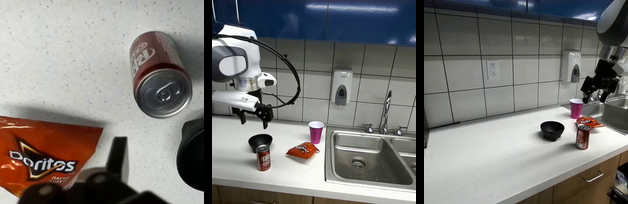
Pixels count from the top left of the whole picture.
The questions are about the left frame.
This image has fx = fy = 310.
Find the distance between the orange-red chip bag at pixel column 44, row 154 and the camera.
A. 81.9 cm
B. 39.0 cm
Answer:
B. 39.0 cm
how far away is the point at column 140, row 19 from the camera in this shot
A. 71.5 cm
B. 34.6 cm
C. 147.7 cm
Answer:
B. 34.6 cm
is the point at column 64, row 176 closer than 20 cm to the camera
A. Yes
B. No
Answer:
B. No
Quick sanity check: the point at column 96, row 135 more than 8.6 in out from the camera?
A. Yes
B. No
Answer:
A. Yes
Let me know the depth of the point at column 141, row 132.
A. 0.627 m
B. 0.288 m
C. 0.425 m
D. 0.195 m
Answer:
C. 0.425 m
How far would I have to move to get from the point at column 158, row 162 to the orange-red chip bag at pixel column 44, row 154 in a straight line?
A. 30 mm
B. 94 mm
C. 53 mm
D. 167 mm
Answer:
D. 167 mm
